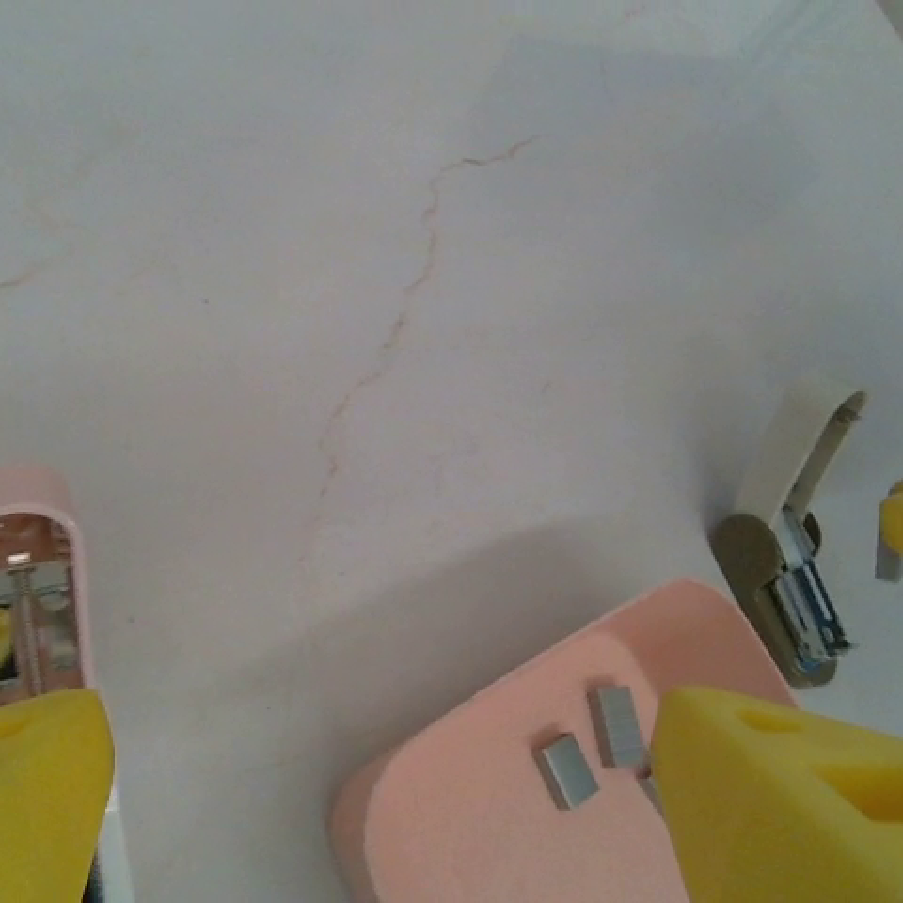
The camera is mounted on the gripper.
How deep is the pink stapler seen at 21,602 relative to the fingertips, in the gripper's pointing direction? That'd be 1.8 in.
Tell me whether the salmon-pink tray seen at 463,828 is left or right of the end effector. Right, I think.
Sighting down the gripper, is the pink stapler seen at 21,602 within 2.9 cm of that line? no
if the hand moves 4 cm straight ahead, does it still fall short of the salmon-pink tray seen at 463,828 yes
